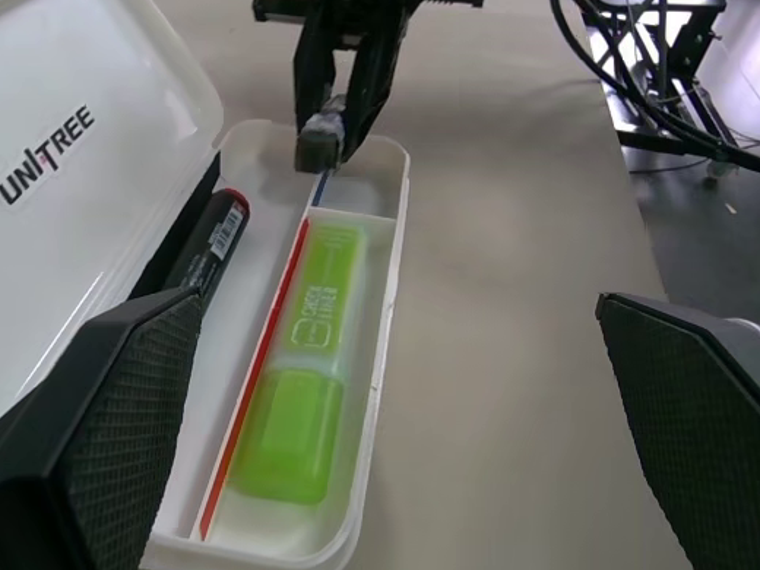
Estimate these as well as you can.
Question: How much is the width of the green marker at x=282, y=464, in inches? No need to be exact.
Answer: 1 inch.

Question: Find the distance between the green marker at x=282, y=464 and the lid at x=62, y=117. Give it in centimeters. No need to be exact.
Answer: 14 centimeters.

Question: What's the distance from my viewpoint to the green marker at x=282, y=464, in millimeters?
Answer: 152 millimeters.

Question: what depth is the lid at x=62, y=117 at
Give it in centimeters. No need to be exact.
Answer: 19 centimeters.

